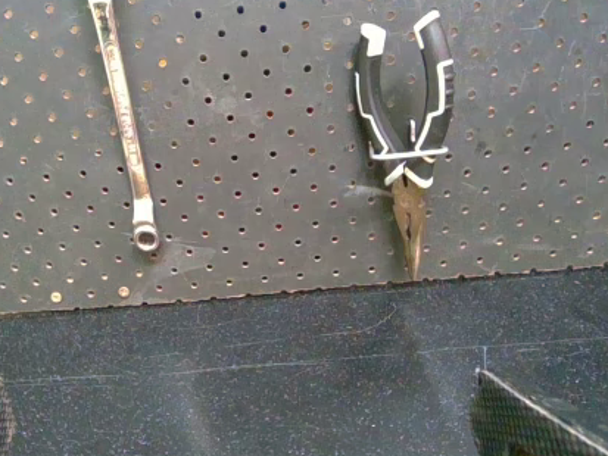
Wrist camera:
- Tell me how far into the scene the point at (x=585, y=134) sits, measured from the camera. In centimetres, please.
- 34.6 cm.
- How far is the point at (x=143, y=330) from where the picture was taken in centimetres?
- 32.3 cm.
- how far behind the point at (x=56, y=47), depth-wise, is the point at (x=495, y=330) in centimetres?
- 4.8 cm.
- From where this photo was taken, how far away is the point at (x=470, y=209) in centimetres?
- 35.4 cm.
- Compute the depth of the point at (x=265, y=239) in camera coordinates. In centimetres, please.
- 34.1 cm.
